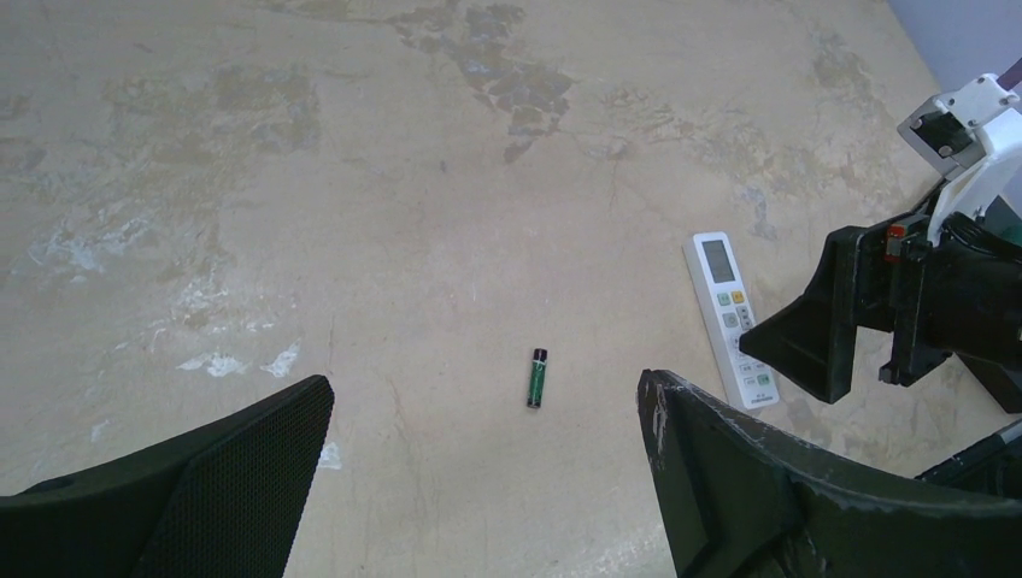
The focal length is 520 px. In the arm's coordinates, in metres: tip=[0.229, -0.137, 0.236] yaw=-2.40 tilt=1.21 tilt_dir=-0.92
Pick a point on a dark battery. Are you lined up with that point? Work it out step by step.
Dark battery: pixel (534, 402)
Going straight down, the gripper lands at: (427, 442)
Offset right in the image ≈ 0.074 m
Offset up in the image ≈ 0.029 m
Image right, in the arm's axes = (cos(yaw), sin(yaw)) = (cos(-2.40), sin(-2.40)) = (-0.737, -0.675)
Image up, in the arm's axes = (-sin(yaw), cos(yaw)) = (0.675, -0.737)
Move = offset right × image right + offset up × image up = 0.074 × (-0.737, -0.675) + 0.029 × (0.675, -0.737) = (-0.035, -0.071) m
Target = tip + move = (0.229, -0.137) + (-0.035, -0.071) = (0.194, -0.208) m
Distance to move = √((-0.035)² + (-0.071)²) = 0.079 m
Lined up (within 0.02 m)? 0.079 ≥ 0.02, so no
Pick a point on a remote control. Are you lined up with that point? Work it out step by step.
Remote control: pixel (750, 385)
Going straight down, the gripper lands at: (427, 442)
Offset right in the image ≈ 0.249 m
Offset up in the image ≈ 0.047 m
Image right, in the arm's axes = (cos(yaw), sin(yaw)) = (cos(-2.40), sin(-2.40)) = (-0.737, -0.675)
Image up, in the arm's axes = (-sin(yaw), cos(yaw)) = (0.675, -0.737)
Move = offset right × image right + offset up × image up = 0.249 × (-0.737, -0.675) + 0.047 × (0.675, -0.737) = (-0.152, -0.203) m
Target = tip + move = (0.229, -0.137) + (-0.152, -0.203) = (0.077, -0.340) m
Distance to move = √((-0.152)² + (-0.203)²) = 0.254 m
Lined up (within 0.02 m)? 0.254 ≥ 0.02, so no
